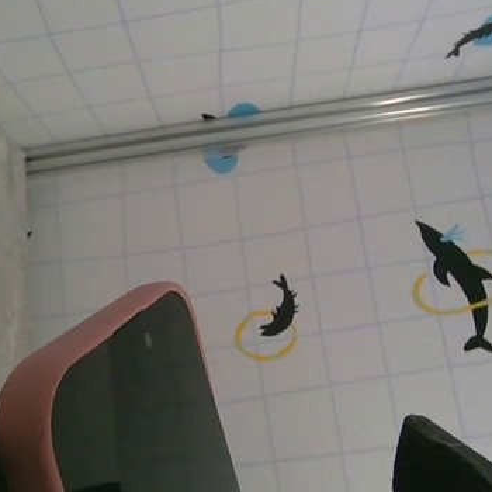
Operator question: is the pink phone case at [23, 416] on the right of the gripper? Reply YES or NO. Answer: NO
